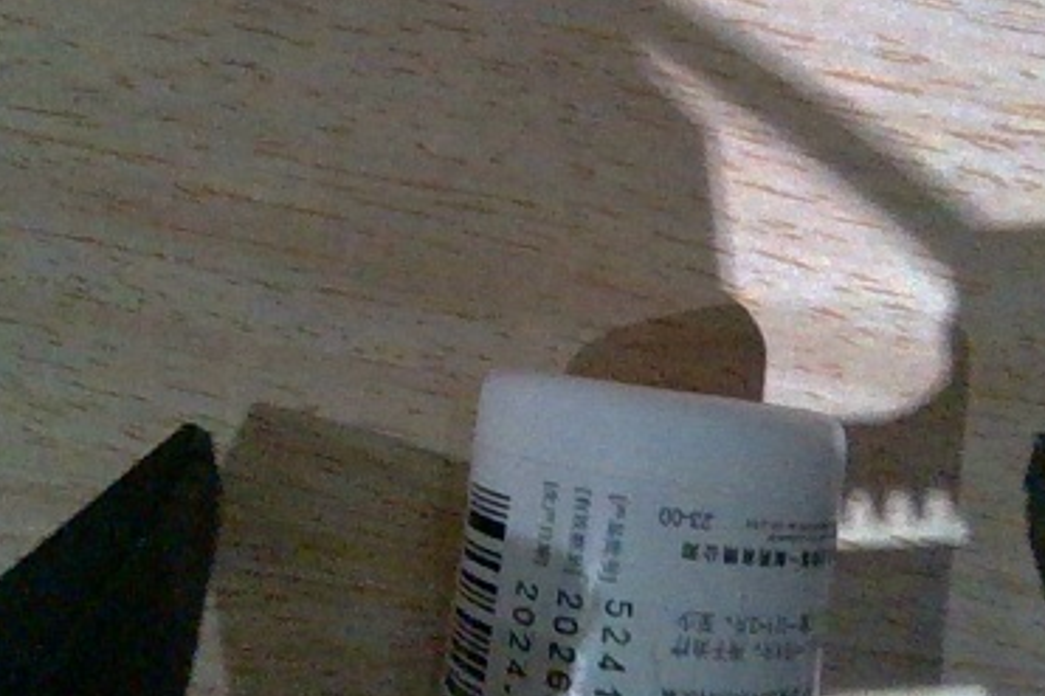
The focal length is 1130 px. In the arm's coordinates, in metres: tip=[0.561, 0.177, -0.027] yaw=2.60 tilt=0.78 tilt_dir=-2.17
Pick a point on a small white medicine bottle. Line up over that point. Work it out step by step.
Small white medicine bottle: at (635, 649)
Going straight down, the gripper lands at: (612, 476)
Gap right in the picture ≈ 0.000 m
Gap up in the picture ≈ -0.013 m
Picture right, in the arm's axes = (cos(yaw), sin(yaw)) = (cos(2.60), sin(2.60)) = (-0.857, 0.516)
Picture up, in the arm's axes = (-sin(yaw), cos(yaw)) = (-0.516, -0.857)
Move = gap right × picture right + gap up × picture up = 0.000 × (-0.857, 0.516) + (-0.013) × (-0.516, -0.857) = (0.007, 0.011) m
Goal = tip + move = (0.561, 0.177) + (0.007, 0.011) = (0.568, 0.188) m
Length of the move = √(0.007² + 0.011²) = 0.013 m
Lined up before moving (within 0.02 m)? 0.013 < 0.02, so yes
